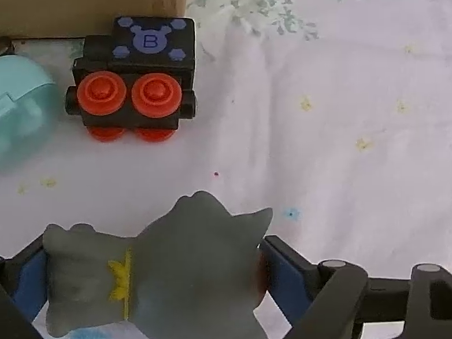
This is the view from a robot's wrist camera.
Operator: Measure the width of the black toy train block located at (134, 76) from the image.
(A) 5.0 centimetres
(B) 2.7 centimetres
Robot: A
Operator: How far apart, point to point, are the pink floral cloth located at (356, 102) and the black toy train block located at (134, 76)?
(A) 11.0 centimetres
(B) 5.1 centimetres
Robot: A
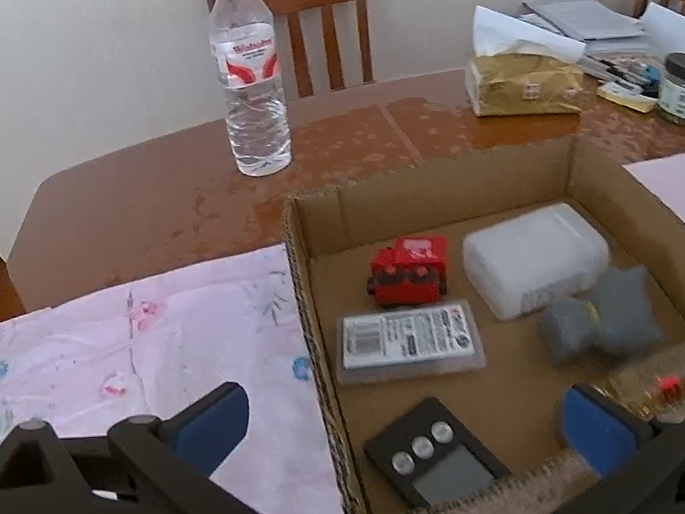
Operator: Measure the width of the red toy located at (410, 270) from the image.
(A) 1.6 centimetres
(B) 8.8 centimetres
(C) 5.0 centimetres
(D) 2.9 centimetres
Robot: C
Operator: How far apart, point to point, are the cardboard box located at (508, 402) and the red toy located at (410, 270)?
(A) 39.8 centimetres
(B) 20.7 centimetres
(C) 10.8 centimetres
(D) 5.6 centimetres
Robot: C
